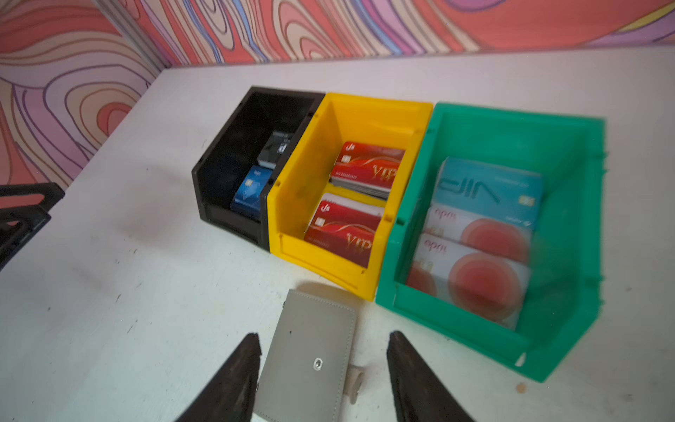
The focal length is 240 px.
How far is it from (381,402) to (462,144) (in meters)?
0.238

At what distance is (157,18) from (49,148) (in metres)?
0.364

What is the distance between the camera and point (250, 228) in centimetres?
27.5

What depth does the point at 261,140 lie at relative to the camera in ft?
1.165

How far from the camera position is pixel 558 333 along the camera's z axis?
14.4 cm

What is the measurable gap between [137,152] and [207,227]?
0.958ft

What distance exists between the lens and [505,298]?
199 millimetres

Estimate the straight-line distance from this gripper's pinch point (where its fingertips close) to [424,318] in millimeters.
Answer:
130

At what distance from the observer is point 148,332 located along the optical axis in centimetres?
29.5

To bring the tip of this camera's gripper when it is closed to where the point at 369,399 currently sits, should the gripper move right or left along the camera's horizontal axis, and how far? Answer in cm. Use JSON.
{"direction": "right", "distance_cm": 4.1}

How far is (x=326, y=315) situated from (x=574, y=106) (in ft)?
1.173

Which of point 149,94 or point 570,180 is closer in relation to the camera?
point 570,180

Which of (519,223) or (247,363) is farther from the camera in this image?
(519,223)

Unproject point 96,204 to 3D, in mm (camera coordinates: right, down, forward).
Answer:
(-432, -10, 448)

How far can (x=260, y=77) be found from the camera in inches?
19.06

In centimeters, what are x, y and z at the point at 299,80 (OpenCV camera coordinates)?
(-4.8, -22.8, 44.2)

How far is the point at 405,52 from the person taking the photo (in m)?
0.416

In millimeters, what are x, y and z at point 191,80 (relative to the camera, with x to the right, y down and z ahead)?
(-319, -291, 564)

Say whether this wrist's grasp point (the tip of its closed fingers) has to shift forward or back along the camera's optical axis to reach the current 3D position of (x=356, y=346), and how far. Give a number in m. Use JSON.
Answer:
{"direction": "forward", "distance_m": 0.135}

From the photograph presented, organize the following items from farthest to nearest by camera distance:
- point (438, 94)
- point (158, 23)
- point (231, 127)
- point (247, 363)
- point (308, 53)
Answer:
1. point (158, 23)
2. point (308, 53)
3. point (438, 94)
4. point (231, 127)
5. point (247, 363)

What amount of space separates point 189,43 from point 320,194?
56.0 cm

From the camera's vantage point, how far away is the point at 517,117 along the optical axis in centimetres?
19.7

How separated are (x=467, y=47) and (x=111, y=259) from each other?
645mm

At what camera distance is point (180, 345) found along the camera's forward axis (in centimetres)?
27.5

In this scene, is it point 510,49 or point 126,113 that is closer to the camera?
point 510,49

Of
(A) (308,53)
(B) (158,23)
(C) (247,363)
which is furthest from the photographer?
(B) (158,23)

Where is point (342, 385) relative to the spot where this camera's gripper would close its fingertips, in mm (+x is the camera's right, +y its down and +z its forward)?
(17, 92, 111)
